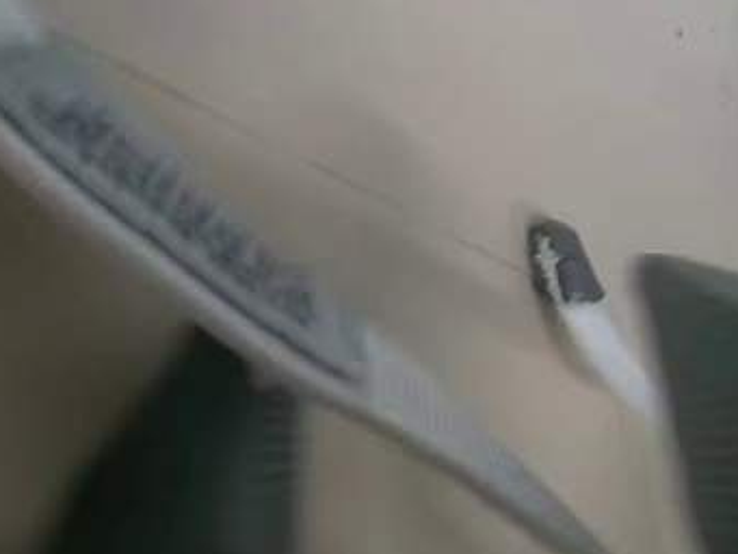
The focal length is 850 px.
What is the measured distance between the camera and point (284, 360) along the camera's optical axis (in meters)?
0.069

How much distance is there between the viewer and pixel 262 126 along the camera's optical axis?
10.6 cm

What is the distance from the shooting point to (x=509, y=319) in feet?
0.491

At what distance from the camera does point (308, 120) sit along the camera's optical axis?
0.116 meters

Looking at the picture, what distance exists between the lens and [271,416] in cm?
6.7

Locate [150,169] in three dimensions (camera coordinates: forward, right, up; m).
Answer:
(0.064, -0.016, 0.008)

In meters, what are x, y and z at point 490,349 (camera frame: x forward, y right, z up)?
(0.141, 0.020, -0.012)

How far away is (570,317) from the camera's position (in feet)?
0.535

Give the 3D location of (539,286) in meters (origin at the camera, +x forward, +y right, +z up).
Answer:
(0.163, 0.033, -0.002)

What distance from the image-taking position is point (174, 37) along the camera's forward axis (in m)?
0.103

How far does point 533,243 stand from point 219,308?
109mm

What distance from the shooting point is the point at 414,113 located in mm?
140

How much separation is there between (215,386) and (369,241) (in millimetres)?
56

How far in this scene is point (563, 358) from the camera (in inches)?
6.44
